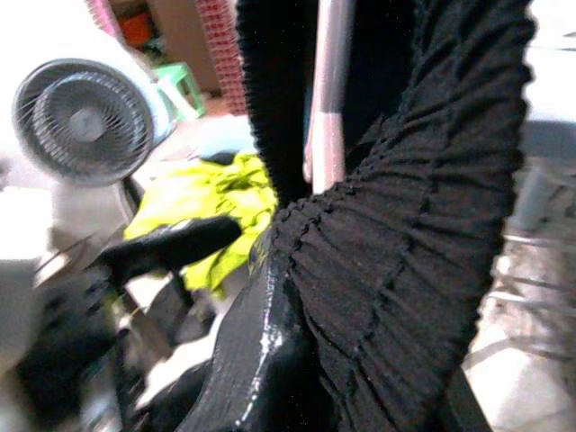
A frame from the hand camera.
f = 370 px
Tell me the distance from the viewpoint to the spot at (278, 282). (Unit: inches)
2.4 in
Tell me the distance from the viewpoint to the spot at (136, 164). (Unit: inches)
32.7 in
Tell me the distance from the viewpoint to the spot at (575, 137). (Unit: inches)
14.6 in
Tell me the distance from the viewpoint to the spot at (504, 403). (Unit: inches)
33.3 in
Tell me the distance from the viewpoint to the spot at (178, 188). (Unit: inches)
27.0 in
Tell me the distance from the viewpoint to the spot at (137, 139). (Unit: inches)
33.1 in
